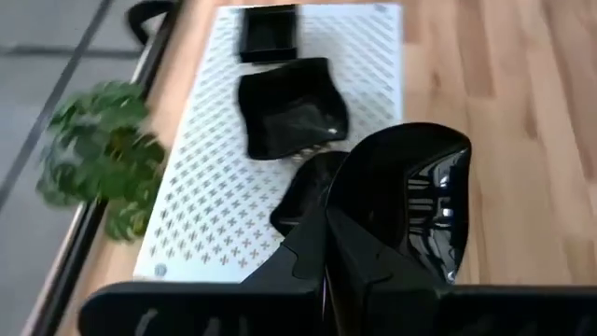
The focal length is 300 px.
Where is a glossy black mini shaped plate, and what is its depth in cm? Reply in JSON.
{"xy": [291, 102], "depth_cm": 28.0}
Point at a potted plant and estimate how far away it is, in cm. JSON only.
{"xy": [103, 158], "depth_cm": 34.5}
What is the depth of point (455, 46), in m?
0.48
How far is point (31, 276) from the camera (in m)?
1.29
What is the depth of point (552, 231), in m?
0.35
